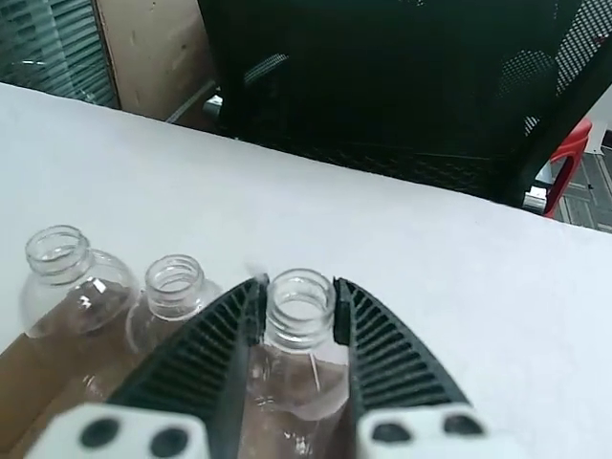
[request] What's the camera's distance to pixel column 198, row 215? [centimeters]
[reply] 33.5 cm
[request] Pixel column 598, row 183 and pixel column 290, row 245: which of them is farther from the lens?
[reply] pixel column 598, row 183
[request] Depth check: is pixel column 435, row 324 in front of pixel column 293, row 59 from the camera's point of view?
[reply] yes
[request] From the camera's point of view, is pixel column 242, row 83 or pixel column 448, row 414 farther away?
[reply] pixel column 242, row 83
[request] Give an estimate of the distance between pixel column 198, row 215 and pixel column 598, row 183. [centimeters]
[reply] 188.2 cm
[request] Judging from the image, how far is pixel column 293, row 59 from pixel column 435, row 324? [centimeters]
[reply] 36.8 cm
